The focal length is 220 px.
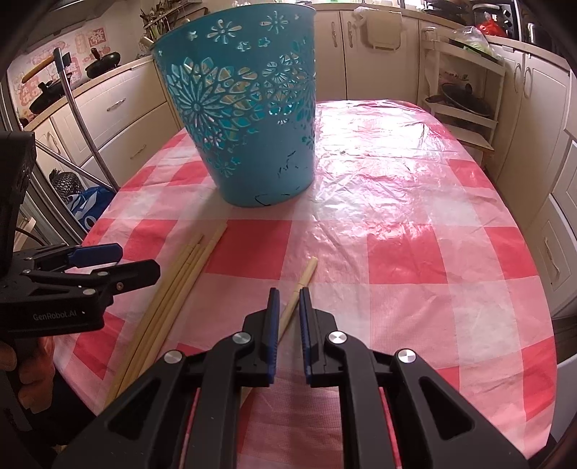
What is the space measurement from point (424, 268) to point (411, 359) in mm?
85

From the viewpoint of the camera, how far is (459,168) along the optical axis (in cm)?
19.1

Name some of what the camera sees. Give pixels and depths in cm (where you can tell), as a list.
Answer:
- metal pole [81, 123]
- table [433, 253]: 13.5 cm
- teal cut-out basket [249, 119]: 12.7 cm

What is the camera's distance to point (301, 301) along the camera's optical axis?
0.358 feet

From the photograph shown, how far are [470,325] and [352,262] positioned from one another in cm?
9.3

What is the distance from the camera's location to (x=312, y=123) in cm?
16.1

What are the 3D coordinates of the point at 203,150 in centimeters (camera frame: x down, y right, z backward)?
(-7.2, -6.9, -15.6)

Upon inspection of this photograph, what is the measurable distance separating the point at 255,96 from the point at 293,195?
3.74 inches

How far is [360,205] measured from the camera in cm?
17.6

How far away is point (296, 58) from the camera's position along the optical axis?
0.107 metres

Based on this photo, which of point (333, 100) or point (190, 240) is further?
point (333, 100)

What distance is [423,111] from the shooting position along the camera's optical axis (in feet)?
0.988

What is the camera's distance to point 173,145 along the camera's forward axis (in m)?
0.327

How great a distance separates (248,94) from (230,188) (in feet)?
0.282

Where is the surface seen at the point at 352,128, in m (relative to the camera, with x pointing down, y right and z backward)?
(-0.158, 0.087, -0.273)

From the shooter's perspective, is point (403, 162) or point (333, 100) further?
point (333, 100)

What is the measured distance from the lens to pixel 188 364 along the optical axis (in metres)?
0.067

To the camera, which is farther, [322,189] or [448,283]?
[322,189]
